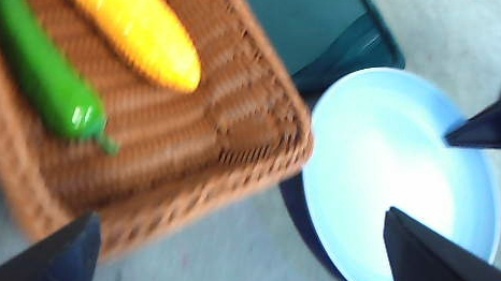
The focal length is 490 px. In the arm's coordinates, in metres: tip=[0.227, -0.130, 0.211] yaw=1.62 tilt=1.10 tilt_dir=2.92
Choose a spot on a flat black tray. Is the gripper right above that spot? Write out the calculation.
Flat black tray: at (316, 8)
Going straight down, the gripper lands: below the image
Error right in the image ≈ 0.175 m
Error up in the image ≈ 0.353 m
Image right, in the arm's axes = (cos(yaw), sin(yaw)) = (cos(1.62), sin(1.62)) = (-0.049, 0.999)
Image up, in the arm's axes = (-sin(yaw), cos(yaw)) = (-0.999, -0.049)
Move = error right × image right + error up × image up = 0.175 × (-0.049, 0.999) + 0.353 × (-0.999, -0.049) = (-0.361, 0.158) m
Target = tip + move = (0.227, -0.130) + (-0.361, 0.158) = (-0.134, 0.028) m
Distance to move = √((-0.361)² + 0.158²) = 0.394 m
Lined up (within 0.02 m)? 0.394 ≥ 0.02, so no
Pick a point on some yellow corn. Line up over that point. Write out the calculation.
Yellow corn: at (124, 3)
Going straight down, the gripper lands: below the image
Error right in the image ≈ -0.027 m
Error up in the image ≈ 0.198 m
Image right, in the arm's axes = (cos(yaw), sin(yaw)) = (cos(1.62), sin(1.62)) = (-0.049, 0.999)
Image up, in the arm's axes = (-sin(yaw), cos(yaw)) = (-0.999, -0.049)
Move = error right × image right + error up × image up = -0.027 × (-0.049, 0.999) + 0.198 × (-0.999, -0.049) = (-0.196, -0.037) m
Target = tip + move = (0.227, -0.130) + (-0.196, -0.037) = (0.031, -0.167) m
Distance to move = √((-0.196)² + (-0.037)²) = 0.199 m
Lined up before the move (within 0.02 m)? 0.199 ≥ 0.02, so no
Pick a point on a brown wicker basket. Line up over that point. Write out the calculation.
Brown wicker basket: at (253, 153)
Going straight down, the gripper lands: below the image
Error right in the image ≈ 0.084 m
Error up in the image ≈ 0.132 m
Image right, in the arm's axes = (cos(yaw), sin(yaw)) = (cos(1.62), sin(1.62)) = (-0.049, 0.999)
Image up, in the arm's axes = (-sin(yaw), cos(yaw)) = (-0.999, -0.049)
Move = error right × image right + error up × image up = 0.084 × (-0.049, 0.999) + 0.132 × (-0.999, -0.049) = (-0.136, 0.077) m
Target = tip + move = (0.227, -0.130) + (-0.136, 0.077) = (0.091, -0.053) m
Distance to move = √((-0.136)² + 0.077²) = 0.156 m
Lined up before the move (within 0.02 m)? 0.156 ≥ 0.02, so no
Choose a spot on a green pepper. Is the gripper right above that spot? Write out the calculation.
Green pepper: at (43, 52)
Going straight down, the gripper lands: below the image
Error right in the image ≈ -0.064 m
Error up in the image ≈ 0.149 m
Image right, in the arm's axes = (cos(yaw), sin(yaw)) = (cos(1.62), sin(1.62)) = (-0.049, 0.999)
Image up, in the arm's axes = (-sin(yaw), cos(yaw)) = (-0.999, -0.049)
Move = error right × image right + error up × image up = -0.064 × (-0.049, 0.999) + 0.149 × (-0.999, -0.049) = (-0.146, -0.071) m
Target = tip + move = (0.227, -0.130) + (-0.146, -0.071) = (0.081, -0.201) m
Distance to move = √((-0.146)² + (-0.071)²) = 0.162 m
Lined up (within 0.02 m)? 0.162 ≥ 0.02, so no
